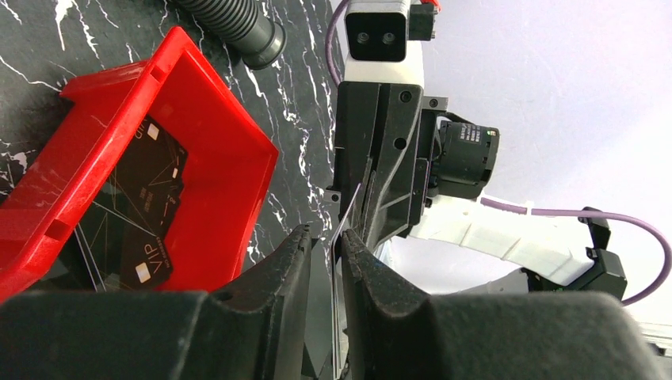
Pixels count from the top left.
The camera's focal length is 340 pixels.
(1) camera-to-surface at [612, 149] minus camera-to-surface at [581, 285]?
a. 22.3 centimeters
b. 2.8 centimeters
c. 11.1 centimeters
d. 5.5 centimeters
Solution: a. 22.3 centimeters
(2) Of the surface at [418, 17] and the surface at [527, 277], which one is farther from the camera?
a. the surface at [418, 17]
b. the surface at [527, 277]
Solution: b. the surface at [527, 277]
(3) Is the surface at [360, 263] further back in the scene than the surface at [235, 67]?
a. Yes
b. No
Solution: b. No
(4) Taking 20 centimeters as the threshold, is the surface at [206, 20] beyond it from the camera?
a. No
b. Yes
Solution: b. Yes
